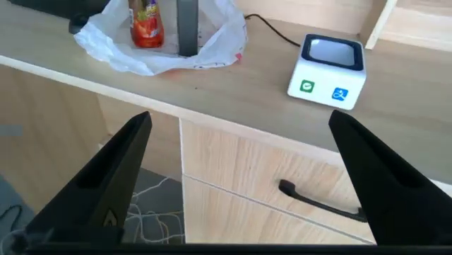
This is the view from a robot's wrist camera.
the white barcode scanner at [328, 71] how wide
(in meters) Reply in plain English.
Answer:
The breadth of the white barcode scanner at [328, 71] is about 0.091 m.
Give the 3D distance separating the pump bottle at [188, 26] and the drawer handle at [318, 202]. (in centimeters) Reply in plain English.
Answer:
The 3D distance between the pump bottle at [188, 26] and the drawer handle at [318, 202] comes to 34.6 cm.
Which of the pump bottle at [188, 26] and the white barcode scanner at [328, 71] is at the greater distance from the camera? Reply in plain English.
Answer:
From the camera's viewpoint, the farther of the pump bottle at [188, 26] and the white barcode scanner at [328, 71] is the pump bottle.
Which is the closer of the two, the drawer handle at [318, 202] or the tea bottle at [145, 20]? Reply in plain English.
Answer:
Between the tea bottle at [145, 20] and the drawer handle at [318, 202], the nearer to the camera turns out to be the drawer handle.
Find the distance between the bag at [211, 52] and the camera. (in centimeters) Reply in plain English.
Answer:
The camera sees the bag at [211, 52] at a depth of 35.8 cm.
